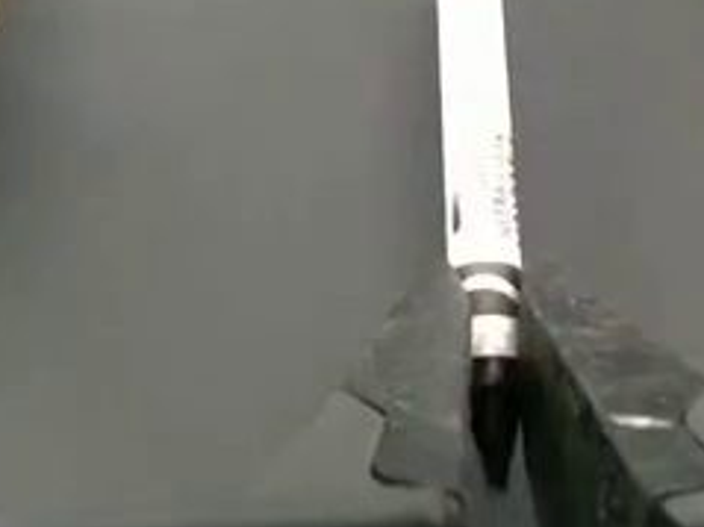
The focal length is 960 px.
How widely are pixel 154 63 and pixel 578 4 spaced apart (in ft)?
0.232

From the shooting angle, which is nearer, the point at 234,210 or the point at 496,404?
the point at 496,404

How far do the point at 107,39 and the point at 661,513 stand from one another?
0.130 m

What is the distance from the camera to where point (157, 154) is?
0.152m

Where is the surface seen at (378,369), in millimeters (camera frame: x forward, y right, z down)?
(85, 2, 9)

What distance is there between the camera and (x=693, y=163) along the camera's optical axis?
138 mm

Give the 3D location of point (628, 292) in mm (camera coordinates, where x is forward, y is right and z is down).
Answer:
(131, 38, 4)

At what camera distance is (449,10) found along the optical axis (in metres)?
0.127

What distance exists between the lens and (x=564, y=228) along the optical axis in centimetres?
13.6

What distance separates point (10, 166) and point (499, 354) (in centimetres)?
9.0

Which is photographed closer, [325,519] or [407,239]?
[325,519]

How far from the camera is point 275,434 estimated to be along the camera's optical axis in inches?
5.09

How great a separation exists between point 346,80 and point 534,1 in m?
0.034

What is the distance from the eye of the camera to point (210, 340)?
0.137m

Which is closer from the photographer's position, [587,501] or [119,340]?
[587,501]

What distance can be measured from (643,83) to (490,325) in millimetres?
60

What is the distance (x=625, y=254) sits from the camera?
13.3 centimetres

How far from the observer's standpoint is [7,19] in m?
0.169

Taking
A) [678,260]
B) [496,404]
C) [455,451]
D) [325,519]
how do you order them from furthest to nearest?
[678,260] → [496,404] → [455,451] → [325,519]

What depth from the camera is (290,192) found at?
5.73 inches

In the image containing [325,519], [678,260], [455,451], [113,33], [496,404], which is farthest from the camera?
[113,33]

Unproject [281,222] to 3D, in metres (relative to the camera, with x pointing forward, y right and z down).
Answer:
(0.143, -0.010, -0.006)

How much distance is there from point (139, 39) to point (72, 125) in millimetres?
19
